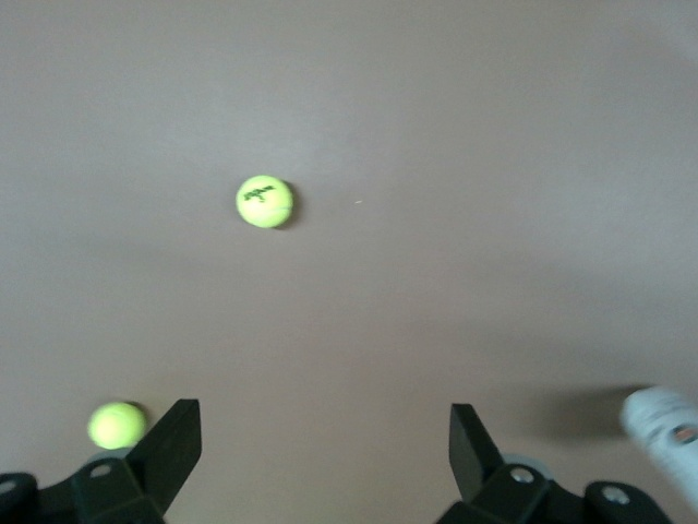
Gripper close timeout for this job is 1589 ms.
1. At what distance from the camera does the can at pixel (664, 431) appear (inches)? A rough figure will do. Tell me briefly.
19 inches, roughly.
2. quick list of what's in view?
two tennis balls, a whitish cylindrical object, black gripper fingers
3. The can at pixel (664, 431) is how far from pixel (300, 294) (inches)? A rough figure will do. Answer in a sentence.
The distance is about 19 inches.
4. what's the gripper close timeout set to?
1589 ms
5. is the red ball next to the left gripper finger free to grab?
The ball by the left finger is yellow-green, not red.
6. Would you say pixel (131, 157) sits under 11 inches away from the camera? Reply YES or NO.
NO
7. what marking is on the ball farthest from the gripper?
a dark printed logo
